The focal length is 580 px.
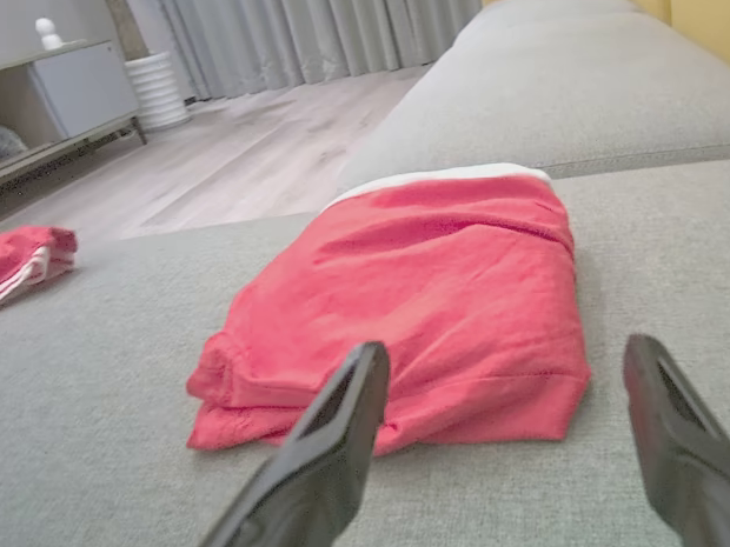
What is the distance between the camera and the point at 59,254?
51.3 cm

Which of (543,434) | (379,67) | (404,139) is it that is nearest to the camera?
(543,434)

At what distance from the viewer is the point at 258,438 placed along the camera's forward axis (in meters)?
0.250

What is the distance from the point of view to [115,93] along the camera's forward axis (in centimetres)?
309.2

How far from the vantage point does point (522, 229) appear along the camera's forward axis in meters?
0.263

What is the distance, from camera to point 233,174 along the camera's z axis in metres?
2.334

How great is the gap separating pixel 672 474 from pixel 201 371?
0.734ft

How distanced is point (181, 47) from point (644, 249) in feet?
14.084

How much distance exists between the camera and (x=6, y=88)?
2.751m

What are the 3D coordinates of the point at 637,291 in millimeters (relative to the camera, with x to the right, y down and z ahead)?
(130, 8, 262)

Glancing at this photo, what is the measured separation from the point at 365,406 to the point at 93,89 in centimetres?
322.1

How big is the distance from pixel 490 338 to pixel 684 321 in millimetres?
95

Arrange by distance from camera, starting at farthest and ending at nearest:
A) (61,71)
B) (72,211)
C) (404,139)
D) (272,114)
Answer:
(272,114), (61,71), (72,211), (404,139)

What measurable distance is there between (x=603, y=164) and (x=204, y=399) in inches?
19.57

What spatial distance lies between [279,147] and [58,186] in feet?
3.309

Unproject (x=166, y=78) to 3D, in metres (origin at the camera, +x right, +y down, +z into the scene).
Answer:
(-1.031, -1.040, 3.490)

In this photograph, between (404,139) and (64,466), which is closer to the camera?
(64,466)

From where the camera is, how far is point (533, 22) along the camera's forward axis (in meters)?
1.455

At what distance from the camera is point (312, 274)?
0.927 ft

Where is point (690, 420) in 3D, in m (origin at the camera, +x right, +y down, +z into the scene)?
(0.049, 0.022, 0.079)

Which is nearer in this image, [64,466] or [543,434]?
[543,434]

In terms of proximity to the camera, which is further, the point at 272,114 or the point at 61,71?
the point at 272,114

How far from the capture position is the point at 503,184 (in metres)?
0.297
